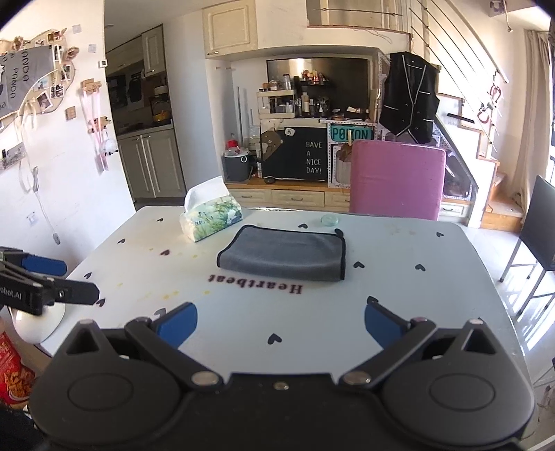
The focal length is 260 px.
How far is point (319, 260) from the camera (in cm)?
60.1
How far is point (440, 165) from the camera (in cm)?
168.0
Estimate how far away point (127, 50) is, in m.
1.79
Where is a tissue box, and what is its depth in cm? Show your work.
Position in the image: (214, 215)
Endpoints: (183, 230), (238, 203)
Apparent span = √((238 − 183)² + (230 − 203)²) = 61 px
True span ≈ 18.8 cm
Depth = focal length × true span ÷ apparent span = 260 × 18.8 ÷ 61 = 80.1 cm
